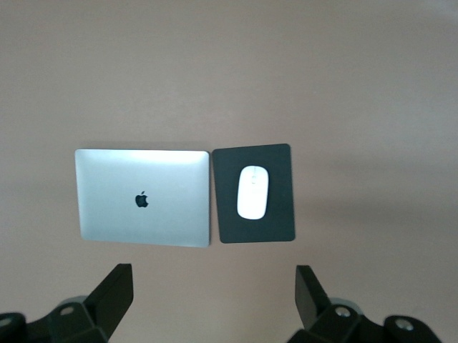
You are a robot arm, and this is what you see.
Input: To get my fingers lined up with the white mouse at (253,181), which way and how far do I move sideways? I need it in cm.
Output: Probably 5.5cm right.
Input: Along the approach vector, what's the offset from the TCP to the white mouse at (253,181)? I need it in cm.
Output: Approx. 40.5cm.
